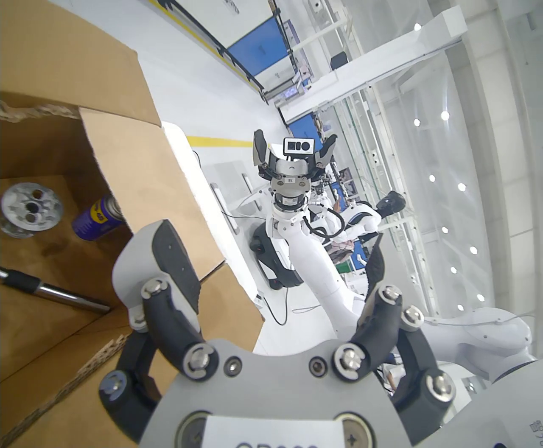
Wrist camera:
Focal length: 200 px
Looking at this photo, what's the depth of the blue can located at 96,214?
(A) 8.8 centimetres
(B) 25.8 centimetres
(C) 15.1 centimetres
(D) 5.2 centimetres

(B) 25.8 centimetres

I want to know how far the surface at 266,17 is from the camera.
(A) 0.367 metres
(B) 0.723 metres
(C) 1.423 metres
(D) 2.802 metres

(D) 2.802 metres

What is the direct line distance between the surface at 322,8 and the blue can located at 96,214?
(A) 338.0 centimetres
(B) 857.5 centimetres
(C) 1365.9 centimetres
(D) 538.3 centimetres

(B) 857.5 centimetres

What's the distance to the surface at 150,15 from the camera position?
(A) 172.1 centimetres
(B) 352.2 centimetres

(A) 172.1 centimetres

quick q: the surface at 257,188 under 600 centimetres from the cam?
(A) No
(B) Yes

(B) Yes

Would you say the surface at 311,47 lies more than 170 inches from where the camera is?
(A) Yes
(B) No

(A) Yes

